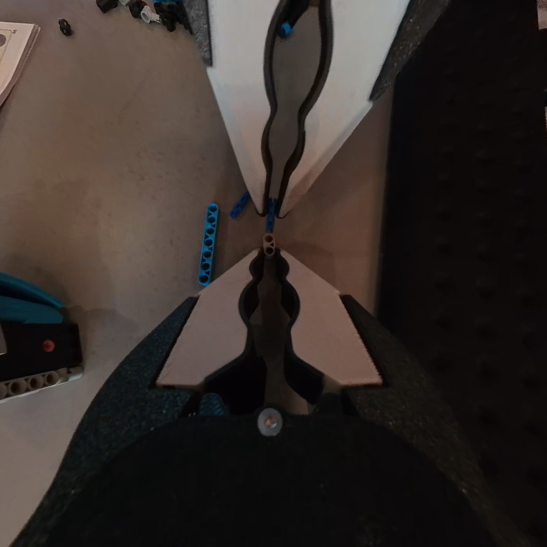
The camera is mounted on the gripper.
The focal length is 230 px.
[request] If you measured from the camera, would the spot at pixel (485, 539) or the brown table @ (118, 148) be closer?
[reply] The spot at pixel (485, 539), by the look of it.
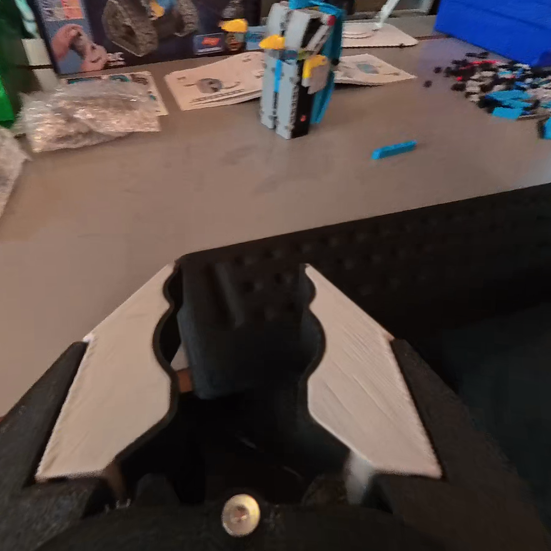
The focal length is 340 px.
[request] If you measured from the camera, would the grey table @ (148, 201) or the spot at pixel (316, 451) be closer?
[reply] The spot at pixel (316, 451), by the look of it.
